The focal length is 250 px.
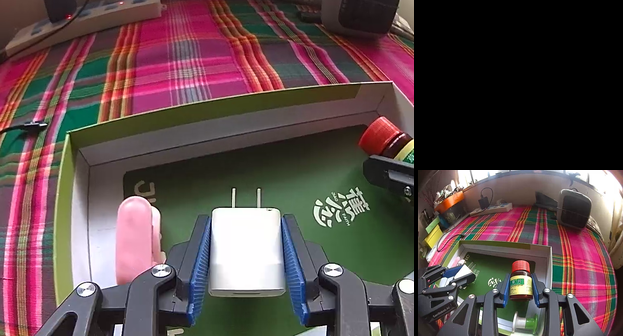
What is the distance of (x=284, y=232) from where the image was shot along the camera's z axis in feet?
0.349

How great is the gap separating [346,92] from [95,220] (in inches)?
7.42

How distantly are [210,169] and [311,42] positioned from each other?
21.7 cm

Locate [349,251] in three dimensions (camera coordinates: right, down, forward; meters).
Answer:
(0.079, 0.049, 0.122)

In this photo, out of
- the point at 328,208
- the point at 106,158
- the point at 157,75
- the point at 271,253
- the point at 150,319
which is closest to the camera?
the point at 150,319

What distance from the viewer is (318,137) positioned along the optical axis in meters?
0.169

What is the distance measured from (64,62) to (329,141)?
297 millimetres

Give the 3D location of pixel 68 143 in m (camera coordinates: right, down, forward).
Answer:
(-0.083, -0.014, 0.135)

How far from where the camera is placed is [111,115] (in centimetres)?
19.2

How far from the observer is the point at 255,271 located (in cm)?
10.0

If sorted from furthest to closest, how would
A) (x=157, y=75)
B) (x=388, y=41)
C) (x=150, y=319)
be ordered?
(x=388, y=41) > (x=157, y=75) > (x=150, y=319)

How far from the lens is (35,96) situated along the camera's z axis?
0.218 metres

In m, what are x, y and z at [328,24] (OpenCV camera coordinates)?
(0.154, -0.191, 0.269)

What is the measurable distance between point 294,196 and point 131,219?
93 mm

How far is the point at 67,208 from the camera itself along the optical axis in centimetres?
11.9

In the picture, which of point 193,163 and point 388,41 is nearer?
point 193,163

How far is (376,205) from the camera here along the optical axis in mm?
136

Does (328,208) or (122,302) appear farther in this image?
(328,208)

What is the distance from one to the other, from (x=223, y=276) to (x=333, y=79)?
0.209 m

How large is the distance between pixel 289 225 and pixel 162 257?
0.065 m

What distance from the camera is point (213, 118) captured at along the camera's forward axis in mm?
152

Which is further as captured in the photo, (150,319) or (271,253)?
(271,253)

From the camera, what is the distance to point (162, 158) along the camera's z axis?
0.163 meters
